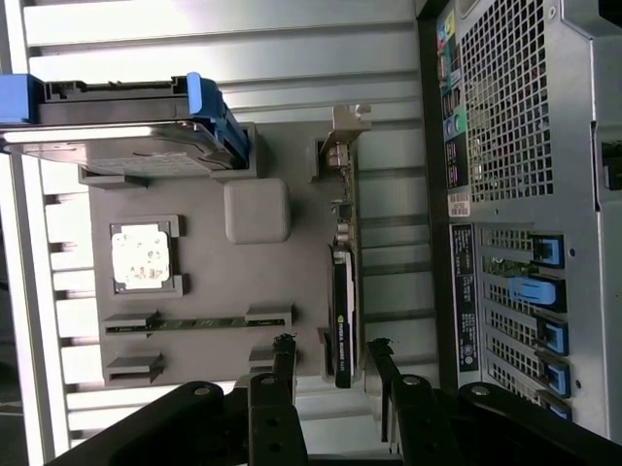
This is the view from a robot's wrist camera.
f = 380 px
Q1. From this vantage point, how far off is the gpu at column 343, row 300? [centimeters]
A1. 23.9 cm.

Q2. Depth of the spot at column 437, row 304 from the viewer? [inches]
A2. 12.1 in.

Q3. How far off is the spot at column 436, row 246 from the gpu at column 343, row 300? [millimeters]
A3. 107 mm.

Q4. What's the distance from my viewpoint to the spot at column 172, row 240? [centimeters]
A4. 30.6 cm.

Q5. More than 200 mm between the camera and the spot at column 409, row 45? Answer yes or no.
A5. Yes.

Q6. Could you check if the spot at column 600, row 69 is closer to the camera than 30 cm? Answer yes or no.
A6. Yes.

